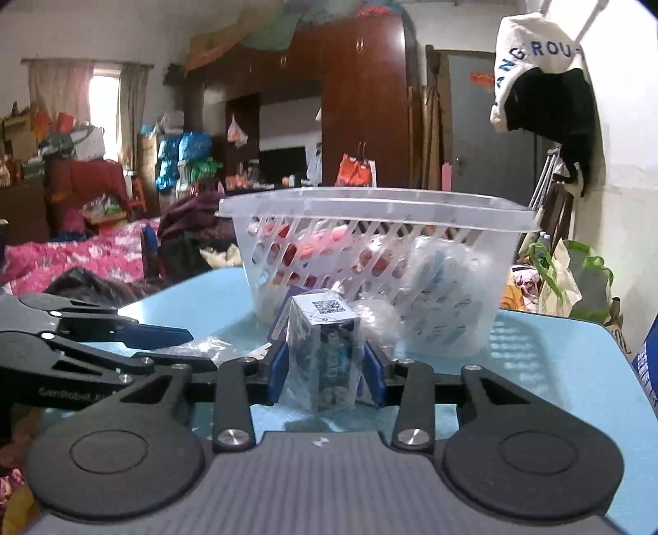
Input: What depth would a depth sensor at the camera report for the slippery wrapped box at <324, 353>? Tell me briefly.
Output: 0.4 feet or so.
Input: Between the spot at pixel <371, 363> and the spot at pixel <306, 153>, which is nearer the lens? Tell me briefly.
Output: The spot at pixel <371, 363>.
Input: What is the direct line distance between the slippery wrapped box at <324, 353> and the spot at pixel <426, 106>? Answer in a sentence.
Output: It comes to 9.5 feet.
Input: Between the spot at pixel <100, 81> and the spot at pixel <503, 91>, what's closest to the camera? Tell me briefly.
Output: Closer: the spot at pixel <503, 91>
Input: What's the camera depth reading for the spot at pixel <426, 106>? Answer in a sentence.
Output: The spot at pixel <426, 106> sits about 7.8 feet away.
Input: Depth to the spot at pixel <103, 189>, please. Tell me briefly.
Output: Close to 7.9 feet.
